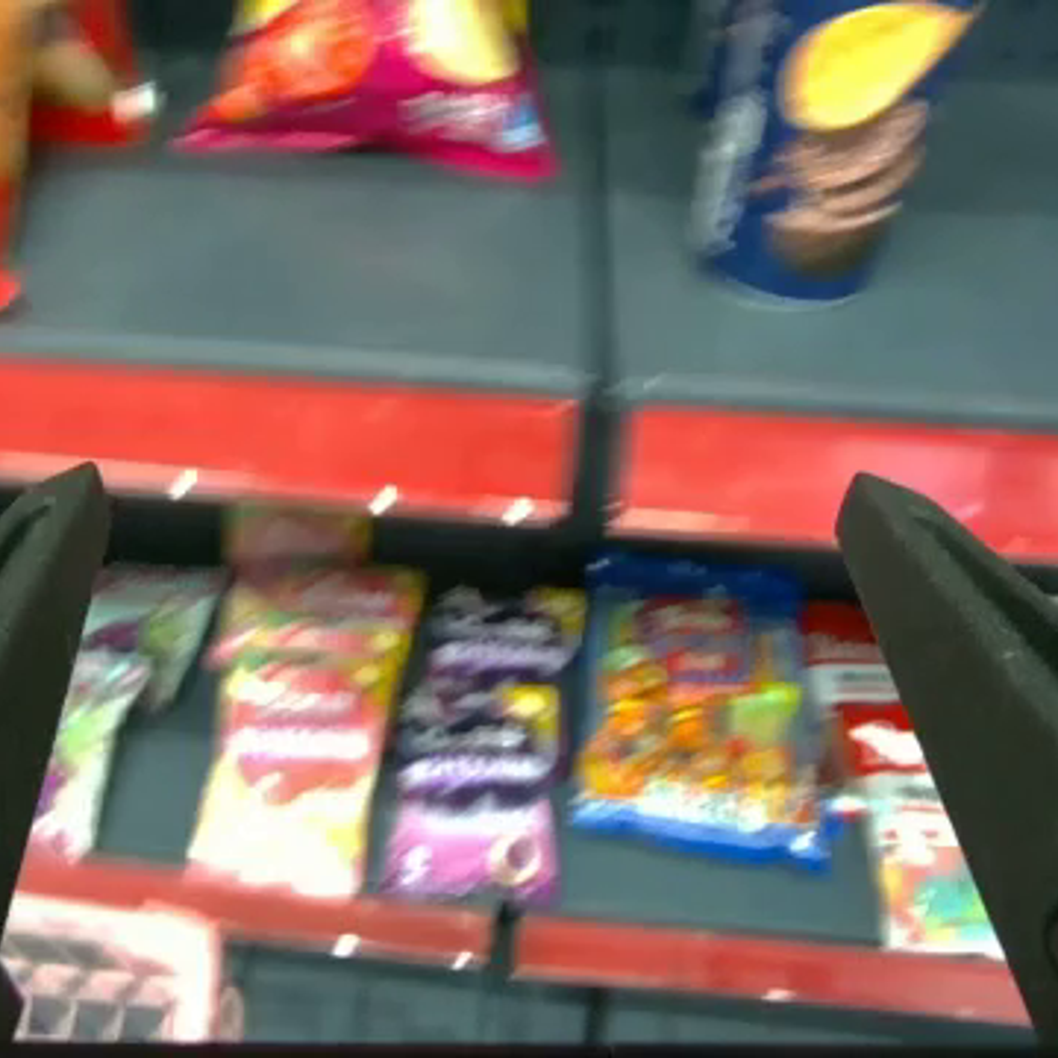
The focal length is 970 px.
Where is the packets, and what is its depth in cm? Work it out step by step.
Position in the image: (439, 733)
Edges: (395, 732), (562, 749)
Span in the image = √((562 - 395)² + (749 - 732)²) = 168 px
Actual span ≈ 11.7 cm
Depth = focal length × actual span / span in the image = 970 × 11.7 / 168 = 67.6 cm
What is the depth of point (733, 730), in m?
0.667
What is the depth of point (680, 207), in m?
0.416
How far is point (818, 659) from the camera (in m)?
0.718
